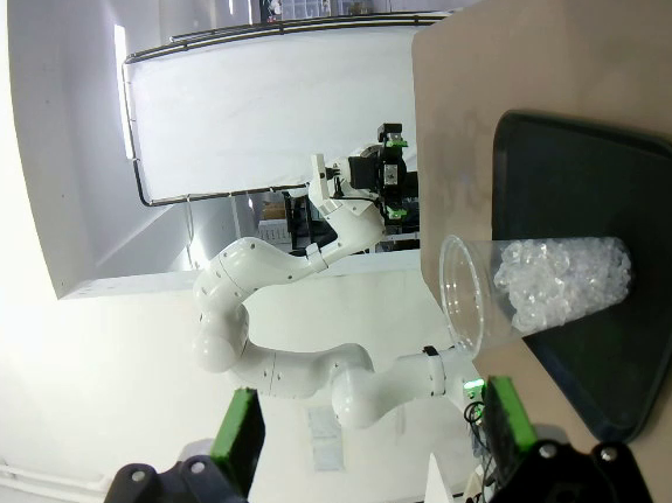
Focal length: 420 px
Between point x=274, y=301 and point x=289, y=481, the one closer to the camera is point x=274, y=301.
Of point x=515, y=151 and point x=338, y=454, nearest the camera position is point x=515, y=151.
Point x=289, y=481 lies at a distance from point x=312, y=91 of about 8 ft.
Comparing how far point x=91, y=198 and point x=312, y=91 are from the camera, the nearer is point x=312, y=91.
